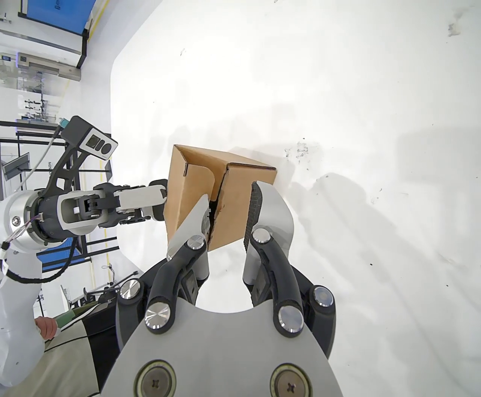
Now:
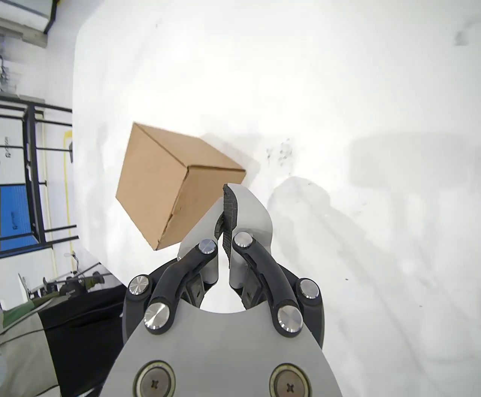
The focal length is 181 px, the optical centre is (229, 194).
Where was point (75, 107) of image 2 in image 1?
[113, 131]
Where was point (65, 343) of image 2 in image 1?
[105, 349]
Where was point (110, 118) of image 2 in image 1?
[147, 138]
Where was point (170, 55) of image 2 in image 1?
[197, 80]
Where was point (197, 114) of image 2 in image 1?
[223, 128]
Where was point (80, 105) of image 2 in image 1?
[117, 129]
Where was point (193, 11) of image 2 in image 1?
[215, 39]
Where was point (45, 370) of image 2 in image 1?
[86, 376]
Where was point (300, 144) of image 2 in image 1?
[319, 146]
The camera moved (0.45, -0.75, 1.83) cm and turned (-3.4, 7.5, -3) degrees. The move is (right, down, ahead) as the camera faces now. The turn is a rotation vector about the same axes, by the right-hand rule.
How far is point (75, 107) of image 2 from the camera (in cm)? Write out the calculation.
Match in image 1: (113, 131)
Lens distortion: too large to triangulate
Estimated depth ≈ 43.6 cm
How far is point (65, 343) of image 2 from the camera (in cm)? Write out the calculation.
Match in image 1: (105, 349)
Lens distortion: too large to triangulate
Estimated depth ≈ 55.9 cm
